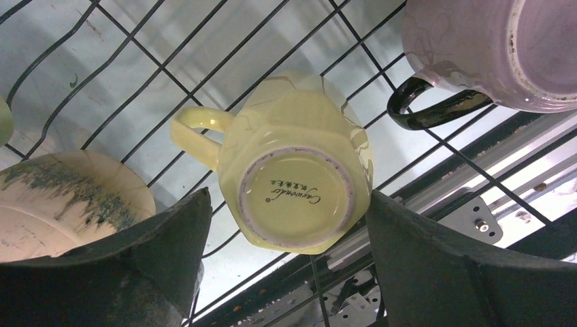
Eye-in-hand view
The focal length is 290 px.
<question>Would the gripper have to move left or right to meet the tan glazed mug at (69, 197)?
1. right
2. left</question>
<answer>2. left</answer>
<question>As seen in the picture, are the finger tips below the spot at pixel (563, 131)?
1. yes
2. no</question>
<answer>1. yes</answer>
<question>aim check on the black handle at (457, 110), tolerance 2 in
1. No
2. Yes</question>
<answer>1. No</answer>
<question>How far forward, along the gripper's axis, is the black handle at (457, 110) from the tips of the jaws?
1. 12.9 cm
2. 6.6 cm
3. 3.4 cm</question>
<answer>3. 3.4 cm</answer>
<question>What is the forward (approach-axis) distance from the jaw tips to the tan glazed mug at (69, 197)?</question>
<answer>0.7 cm</answer>
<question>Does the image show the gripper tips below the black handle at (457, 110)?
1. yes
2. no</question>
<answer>1. yes</answer>
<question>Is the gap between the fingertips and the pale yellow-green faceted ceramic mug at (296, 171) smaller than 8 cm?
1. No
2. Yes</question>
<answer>2. Yes</answer>
